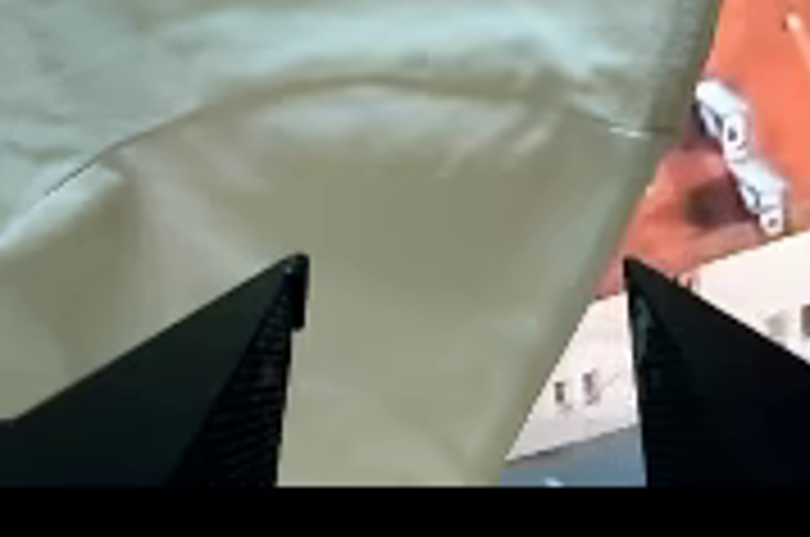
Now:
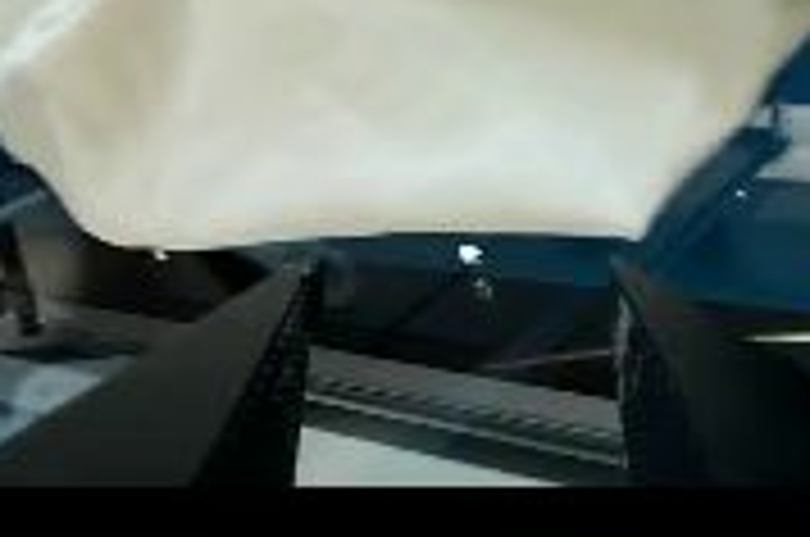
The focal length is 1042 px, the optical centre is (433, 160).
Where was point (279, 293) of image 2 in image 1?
on the gripper
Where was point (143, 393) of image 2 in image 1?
on the gripper
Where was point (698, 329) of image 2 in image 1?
on the gripper
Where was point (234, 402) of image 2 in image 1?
on the gripper
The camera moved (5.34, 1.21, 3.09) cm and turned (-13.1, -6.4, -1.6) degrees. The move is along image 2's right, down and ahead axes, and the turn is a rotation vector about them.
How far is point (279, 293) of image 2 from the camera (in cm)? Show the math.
Same point in image 1: it moves with the camera, so can't triangulate
Estimated depth ≈ 14.8 cm
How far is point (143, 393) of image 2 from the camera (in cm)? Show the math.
Same point in image 1: it moves with the camera, so can't triangulate
Estimated depth ≈ 11.5 cm
